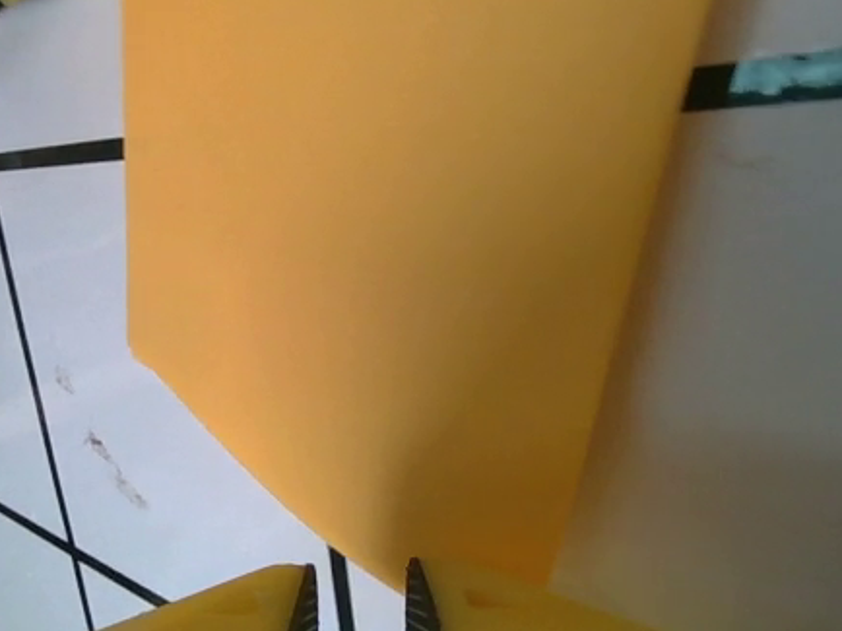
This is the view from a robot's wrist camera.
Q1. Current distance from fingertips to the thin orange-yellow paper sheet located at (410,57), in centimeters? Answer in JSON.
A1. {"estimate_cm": 6.5}

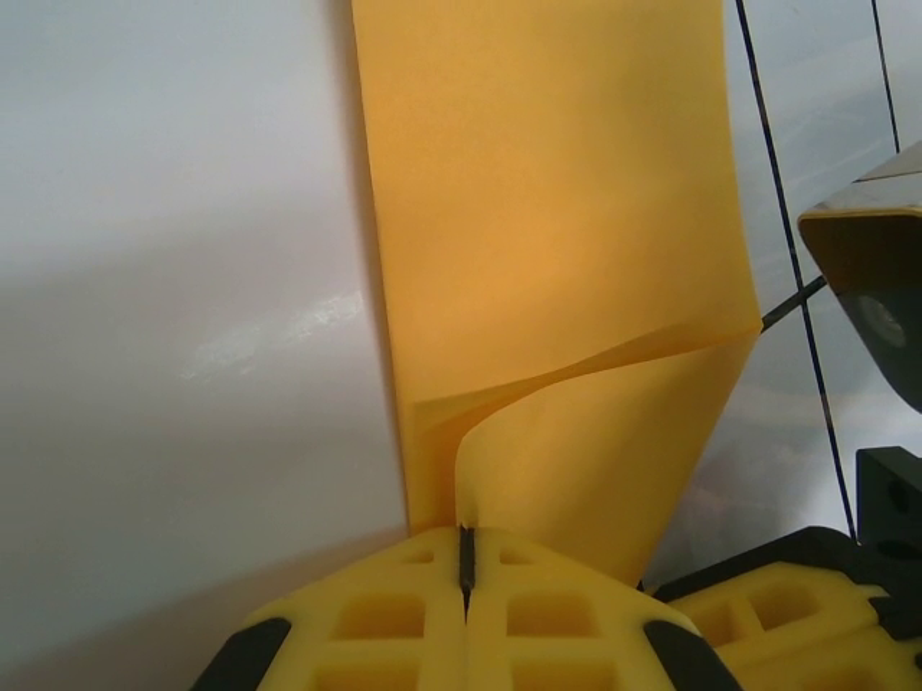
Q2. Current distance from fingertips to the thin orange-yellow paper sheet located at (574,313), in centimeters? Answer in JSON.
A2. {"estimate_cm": 4.9}

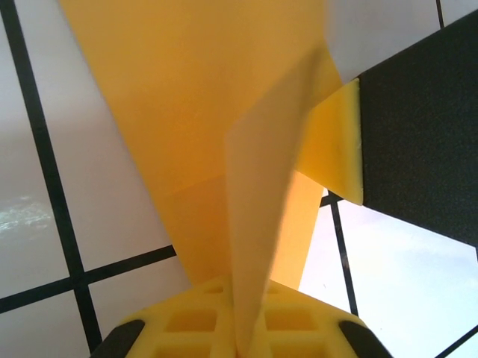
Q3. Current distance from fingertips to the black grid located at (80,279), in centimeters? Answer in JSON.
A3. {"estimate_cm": 4.9}

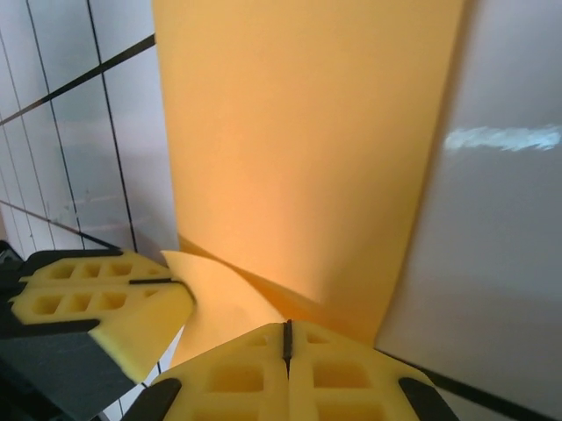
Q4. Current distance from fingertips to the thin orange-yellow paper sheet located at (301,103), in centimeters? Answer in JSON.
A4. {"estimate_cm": 6.4}

